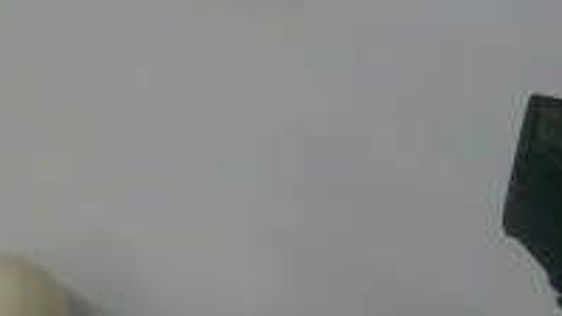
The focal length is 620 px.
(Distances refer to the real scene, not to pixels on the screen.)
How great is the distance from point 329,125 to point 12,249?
13.7cm

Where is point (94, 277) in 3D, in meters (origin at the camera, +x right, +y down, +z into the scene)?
(-0.064, 0.041, 0.210)

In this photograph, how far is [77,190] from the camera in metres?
0.237

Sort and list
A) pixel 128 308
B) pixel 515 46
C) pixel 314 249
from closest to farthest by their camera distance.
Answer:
1. pixel 128 308
2. pixel 314 249
3. pixel 515 46

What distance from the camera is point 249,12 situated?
327mm

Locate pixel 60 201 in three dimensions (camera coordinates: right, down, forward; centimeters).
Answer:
(-8.5, 1.7, 23.1)

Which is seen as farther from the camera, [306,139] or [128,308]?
[306,139]

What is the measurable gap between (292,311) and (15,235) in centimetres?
10.3

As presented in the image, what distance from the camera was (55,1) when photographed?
1.081 feet

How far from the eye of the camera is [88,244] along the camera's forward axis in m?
0.219

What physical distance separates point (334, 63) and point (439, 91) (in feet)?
0.159

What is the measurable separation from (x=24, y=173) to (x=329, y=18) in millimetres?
175

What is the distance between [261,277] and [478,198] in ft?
0.290

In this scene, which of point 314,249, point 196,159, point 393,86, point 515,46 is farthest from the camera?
point 515,46

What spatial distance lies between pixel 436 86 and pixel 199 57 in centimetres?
11.1

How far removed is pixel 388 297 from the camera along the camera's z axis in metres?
0.214

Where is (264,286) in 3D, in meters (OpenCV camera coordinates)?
(-0.007, 0.043, 0.213)

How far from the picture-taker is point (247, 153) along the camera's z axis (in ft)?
0.839

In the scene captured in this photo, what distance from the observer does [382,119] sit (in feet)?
0.895

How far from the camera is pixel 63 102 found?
0.271m

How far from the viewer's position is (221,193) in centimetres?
24.0

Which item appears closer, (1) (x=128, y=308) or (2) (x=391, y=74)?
(1) (x=128, y=308)

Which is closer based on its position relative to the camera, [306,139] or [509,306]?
[509,306]
